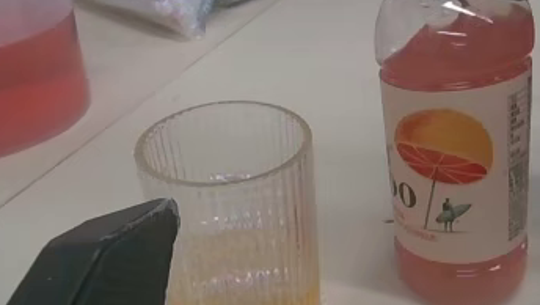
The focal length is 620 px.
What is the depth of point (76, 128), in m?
0.46
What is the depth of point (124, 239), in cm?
7.9
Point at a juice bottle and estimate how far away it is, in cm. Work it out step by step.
Location: (454, 47)
Endpoints: (382, 68), (529, 68)
Apparent span = 529 − 382 = 147 px
True span ≈ 5.7 cm
Depth = focal length × true span ÷ apparent span = 620 × 5.7 ÷ 147 = 24.0 cm
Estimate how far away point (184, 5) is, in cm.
59.1
